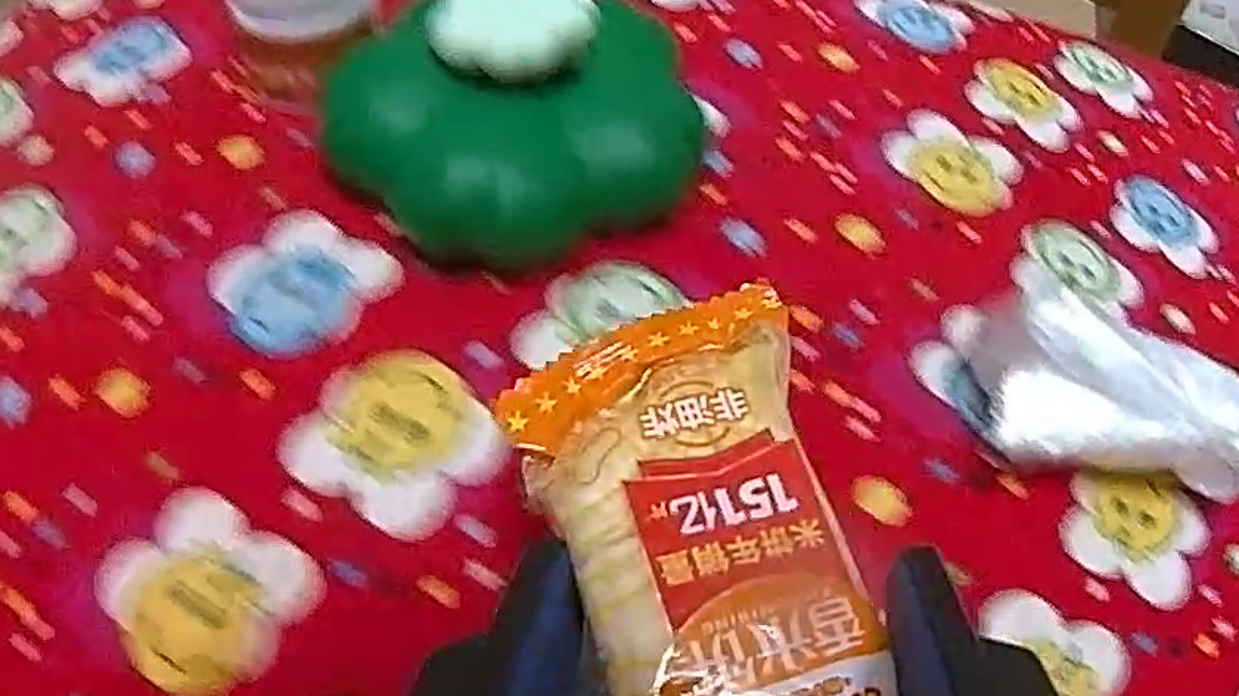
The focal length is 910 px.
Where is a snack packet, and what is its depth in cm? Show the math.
Position in the image: (735, 625)
Opposite edges: (609, 684), (875, 610)
Size in the image = √((875 - 609)² + (684 - 610)²) = 276 px
Physical size ≈ 3.5 cm
Depth = focal length × physical size / size in the image = 910 × 3.5 / 276 = 11.5 cm
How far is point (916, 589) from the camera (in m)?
0.105
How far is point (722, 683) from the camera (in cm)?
10.5
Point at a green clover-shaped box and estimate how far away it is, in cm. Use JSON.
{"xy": [497, 173], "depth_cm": 18.8}
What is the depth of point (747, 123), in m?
0.243
